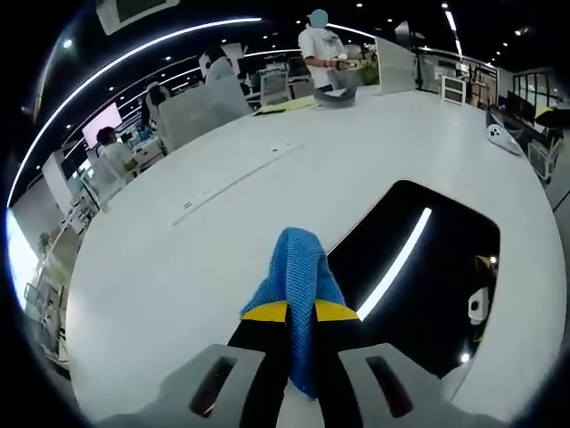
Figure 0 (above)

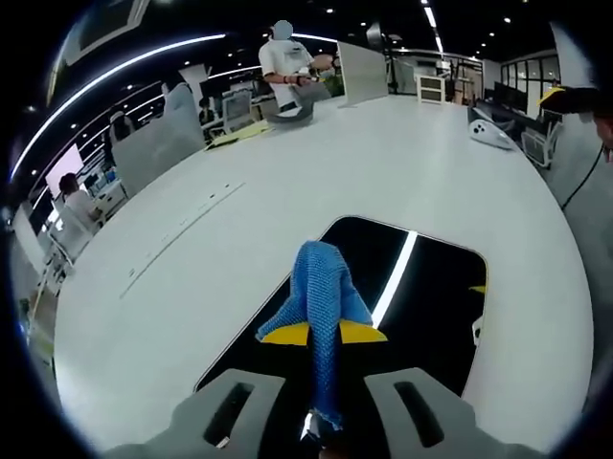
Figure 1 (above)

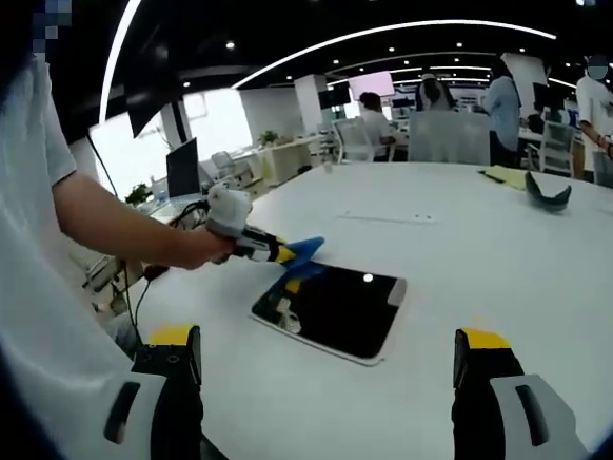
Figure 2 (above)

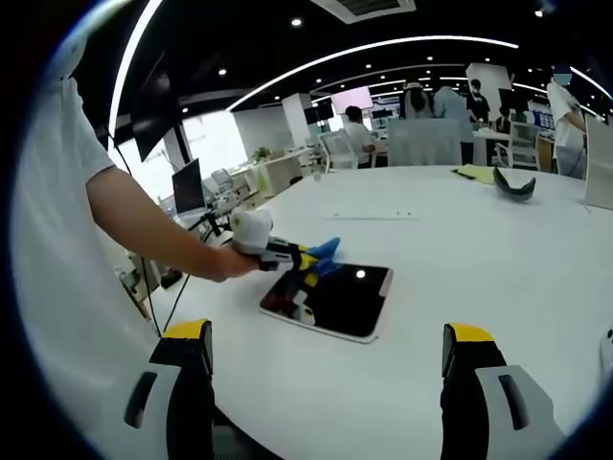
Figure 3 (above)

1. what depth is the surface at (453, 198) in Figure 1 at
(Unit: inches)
8.4 in
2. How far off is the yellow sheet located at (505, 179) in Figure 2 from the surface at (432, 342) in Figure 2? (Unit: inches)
29.2 in
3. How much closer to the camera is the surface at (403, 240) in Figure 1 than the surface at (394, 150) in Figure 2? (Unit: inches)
78.8 in
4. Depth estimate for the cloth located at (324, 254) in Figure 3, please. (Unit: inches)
16.9 in
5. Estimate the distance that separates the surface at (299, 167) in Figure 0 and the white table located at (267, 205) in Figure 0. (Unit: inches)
3.8 in
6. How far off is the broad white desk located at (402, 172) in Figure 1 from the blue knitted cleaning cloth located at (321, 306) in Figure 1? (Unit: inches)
9.8 in
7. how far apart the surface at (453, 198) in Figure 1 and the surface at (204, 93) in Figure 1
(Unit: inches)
160.1 in
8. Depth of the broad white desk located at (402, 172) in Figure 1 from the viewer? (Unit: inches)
10.8 in
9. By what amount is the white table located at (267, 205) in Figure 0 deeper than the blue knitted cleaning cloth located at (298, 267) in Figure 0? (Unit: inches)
4.4 in
